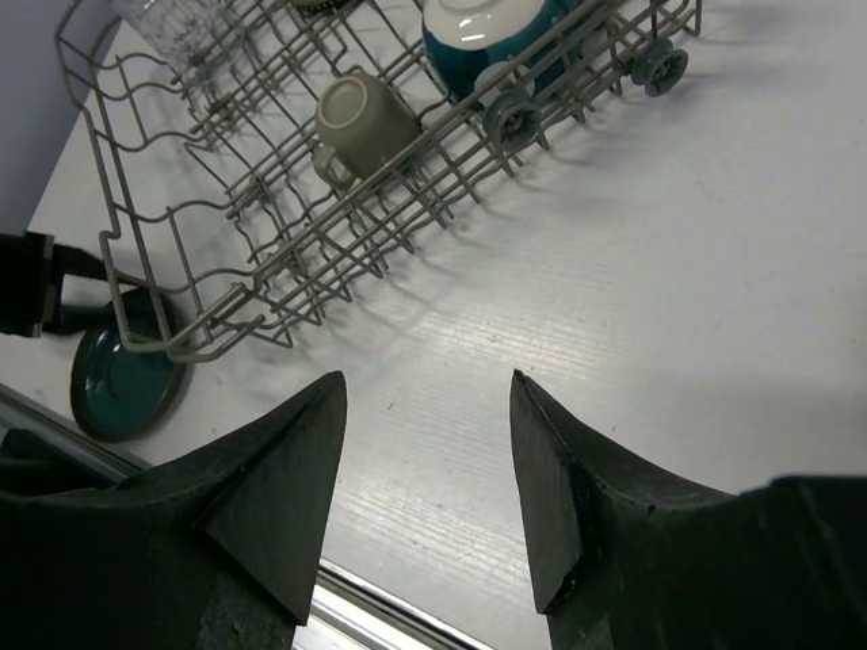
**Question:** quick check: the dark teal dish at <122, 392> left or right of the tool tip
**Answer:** Left.

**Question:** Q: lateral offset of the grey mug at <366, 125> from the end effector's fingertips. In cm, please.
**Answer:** 5.0 centimetres to the left.

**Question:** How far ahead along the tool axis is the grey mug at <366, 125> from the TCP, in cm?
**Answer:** Approx. 25.4 centimetres.

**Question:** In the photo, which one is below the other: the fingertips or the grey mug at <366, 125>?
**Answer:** The fingertips.

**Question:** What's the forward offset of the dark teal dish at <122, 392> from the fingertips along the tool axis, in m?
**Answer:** Approx. 0.171 metres.

